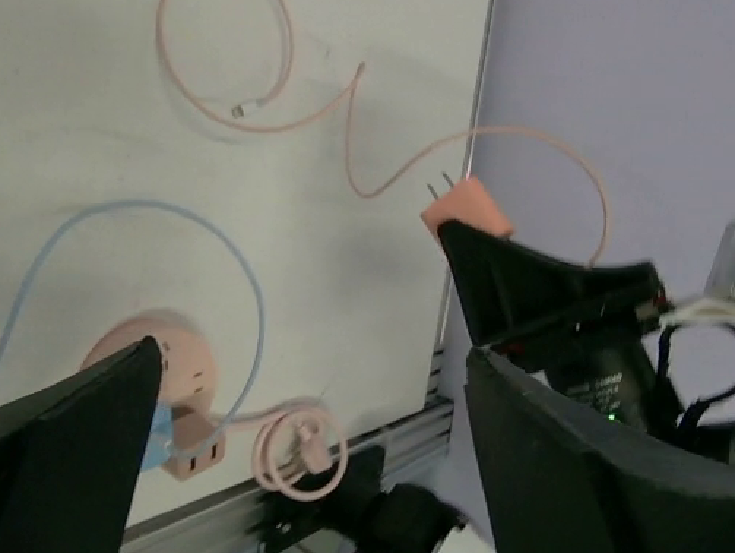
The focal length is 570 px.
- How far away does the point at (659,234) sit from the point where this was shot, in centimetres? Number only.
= 69.6
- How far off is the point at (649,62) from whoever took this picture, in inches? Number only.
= 27.4
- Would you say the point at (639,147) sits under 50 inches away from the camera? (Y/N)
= Y
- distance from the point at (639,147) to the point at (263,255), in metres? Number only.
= 0.486
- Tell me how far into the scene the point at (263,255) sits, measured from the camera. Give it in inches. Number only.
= 19.5
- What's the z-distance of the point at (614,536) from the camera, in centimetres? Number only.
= 7.2
